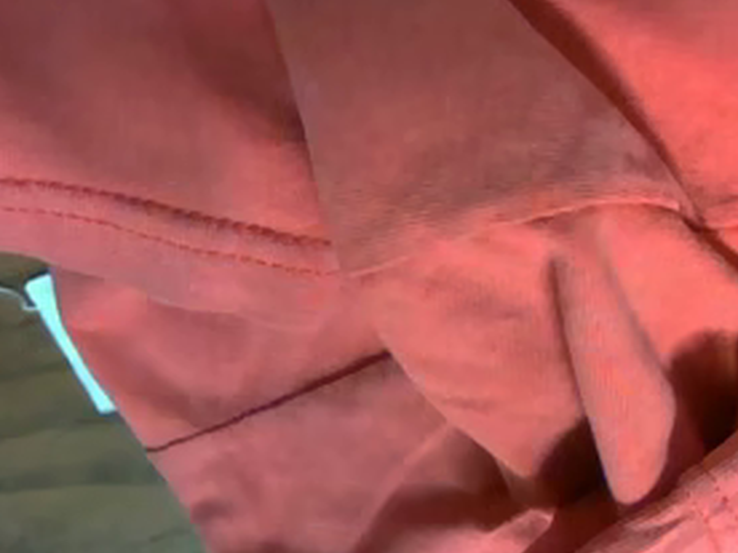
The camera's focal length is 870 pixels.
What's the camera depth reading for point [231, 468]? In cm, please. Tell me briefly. Approximately 18.4 centimeters.
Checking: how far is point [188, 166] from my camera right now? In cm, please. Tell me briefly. It's roughly 14.6 centimeters from the lens.
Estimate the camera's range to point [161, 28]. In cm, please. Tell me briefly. Point [161, 28] sits about 14.8 centimeters away.
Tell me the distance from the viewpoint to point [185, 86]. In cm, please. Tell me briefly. It's 14.7 centimeters away.
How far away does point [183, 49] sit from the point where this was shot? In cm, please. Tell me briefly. The camera is 14.7 centimeters from point [183, 49].
